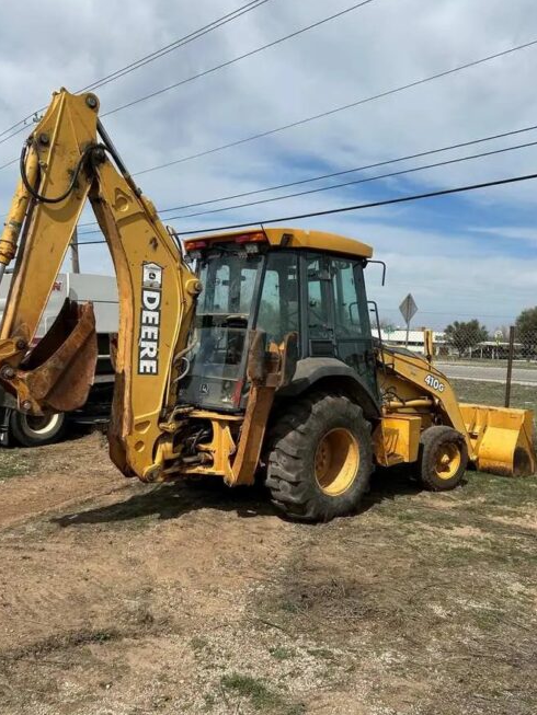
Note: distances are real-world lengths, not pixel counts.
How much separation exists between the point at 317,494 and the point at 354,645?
2231 mm

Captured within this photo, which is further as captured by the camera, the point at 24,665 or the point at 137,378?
the point at 137,378

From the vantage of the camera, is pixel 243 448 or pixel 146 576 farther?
pixel 243 448

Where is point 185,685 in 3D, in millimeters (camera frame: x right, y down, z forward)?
(-424, 1686, 3501)

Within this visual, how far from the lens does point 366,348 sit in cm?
721

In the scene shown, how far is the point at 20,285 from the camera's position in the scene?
5.18m

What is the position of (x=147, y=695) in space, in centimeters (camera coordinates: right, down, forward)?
(-60, 169, 340)

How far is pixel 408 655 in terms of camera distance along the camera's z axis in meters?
3.88

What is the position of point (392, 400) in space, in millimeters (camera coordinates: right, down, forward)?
(1395, 481, 7758)

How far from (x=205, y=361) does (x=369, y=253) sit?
6.95 feet

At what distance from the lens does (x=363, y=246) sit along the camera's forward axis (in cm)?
707

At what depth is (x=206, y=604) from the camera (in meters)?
4.45

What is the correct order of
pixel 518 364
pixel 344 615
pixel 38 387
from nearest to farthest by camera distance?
pixel 344 615, pixel 38 387, pixel 518 364

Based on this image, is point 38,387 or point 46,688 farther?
point 38,387

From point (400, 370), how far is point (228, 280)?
240 centimetres

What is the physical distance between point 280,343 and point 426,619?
2.80m

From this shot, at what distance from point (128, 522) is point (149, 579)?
1344 millimetres

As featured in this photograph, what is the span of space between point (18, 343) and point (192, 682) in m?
2.78

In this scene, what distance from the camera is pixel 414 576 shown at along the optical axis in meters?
5.06

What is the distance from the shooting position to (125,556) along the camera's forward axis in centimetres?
521

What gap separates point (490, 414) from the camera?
8.89 meters

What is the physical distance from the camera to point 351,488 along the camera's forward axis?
6.58m

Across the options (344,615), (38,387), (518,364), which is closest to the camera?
(344,615)
